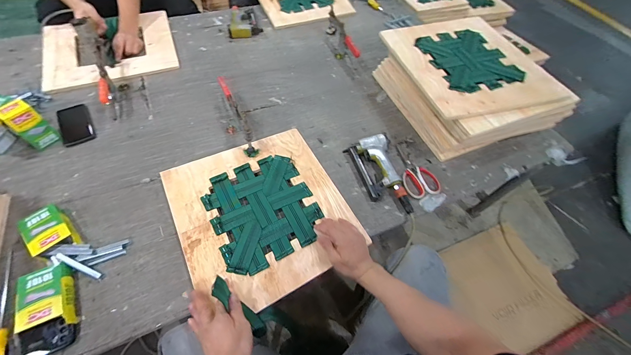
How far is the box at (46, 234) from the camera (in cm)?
60.9
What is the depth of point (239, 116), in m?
0.776
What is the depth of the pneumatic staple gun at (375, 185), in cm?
75.6
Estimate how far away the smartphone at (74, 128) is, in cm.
80.8
